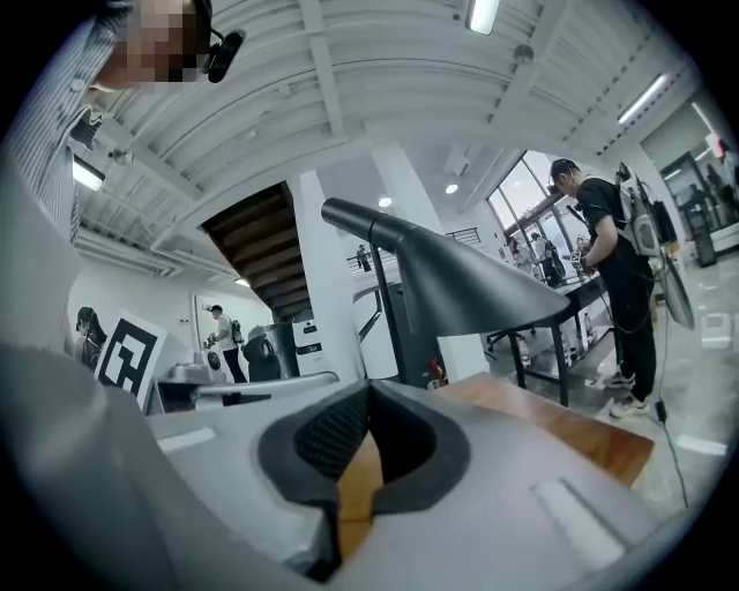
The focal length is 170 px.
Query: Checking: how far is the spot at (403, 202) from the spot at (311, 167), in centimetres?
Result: 106 cm
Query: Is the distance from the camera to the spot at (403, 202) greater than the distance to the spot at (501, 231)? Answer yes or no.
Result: no
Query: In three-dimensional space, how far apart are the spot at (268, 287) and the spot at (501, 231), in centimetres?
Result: 854 cm
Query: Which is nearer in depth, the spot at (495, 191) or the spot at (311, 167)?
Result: the spot at (311, 167)
